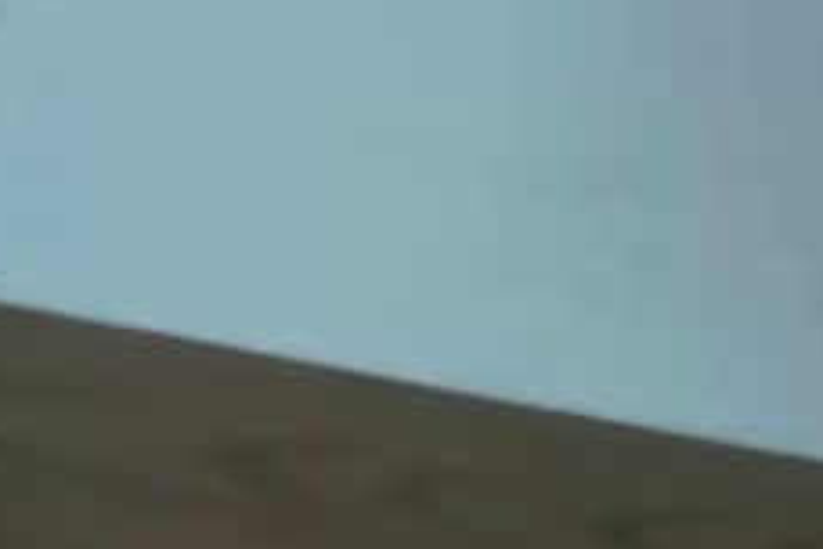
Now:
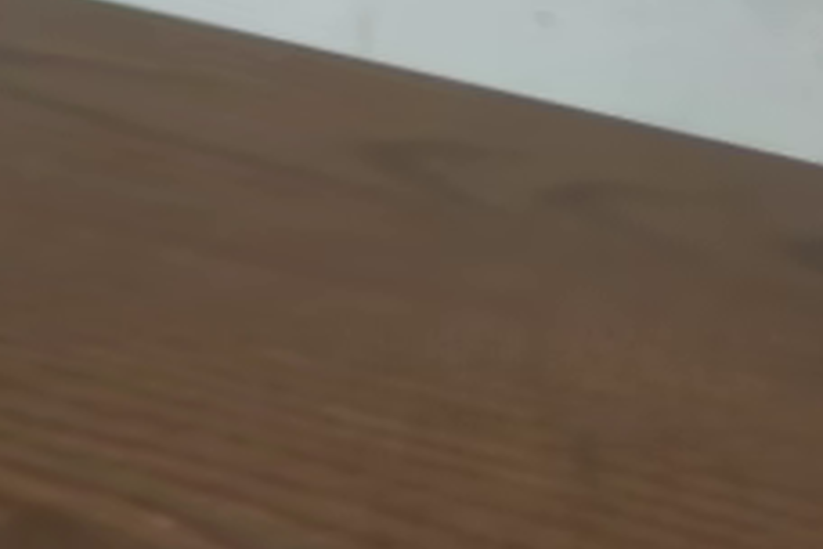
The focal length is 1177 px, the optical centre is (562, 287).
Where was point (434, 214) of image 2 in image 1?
[284, 525]
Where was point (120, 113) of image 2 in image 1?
[1, 436]
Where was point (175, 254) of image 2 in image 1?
out of view
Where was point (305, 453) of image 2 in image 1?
out of view
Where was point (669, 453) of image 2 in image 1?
out of view
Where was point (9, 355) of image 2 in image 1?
out of view
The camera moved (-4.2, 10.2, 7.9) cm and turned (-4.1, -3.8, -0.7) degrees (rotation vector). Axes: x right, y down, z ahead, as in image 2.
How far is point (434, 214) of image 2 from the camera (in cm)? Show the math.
Same point in image 1: (284, 525)
Lens distortion: small
With the camera's turn undone = (284, 525) rotated by (4.1, 3.8, 0.7) degrees = (366, 433)
Shift in y = 433 - 214 = 219 px
Pixels from centre = 433 - 287 = 146 px
Depth = (focal length · move down - pixels from centre · move ahead) / shift = (1177 · 10.2 - 146 · 7.9) / 219 = (12005.4 - 1153.4) / 219 = 10852 / 219 = 49.6 cm
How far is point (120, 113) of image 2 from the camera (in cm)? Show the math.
Same point in image 1: (1, 436)
Lens distortion: small
With the camera's turn undone = (1, 436) rotated by (4.1, 3.8, 0.7) degrees = (96, 342)
Shift in y = 342 - 113 = 229 px
Pixels from centre = 342 - 287 = 55 px
Depth = (focal length · move down - pixels from centre · move ahead) / shift = (1177 · 10.2 - 55 · 7.9) / 229 = (12005.4 - 434.5) / 229 = 11570.9 / 229 = 50.5 cm
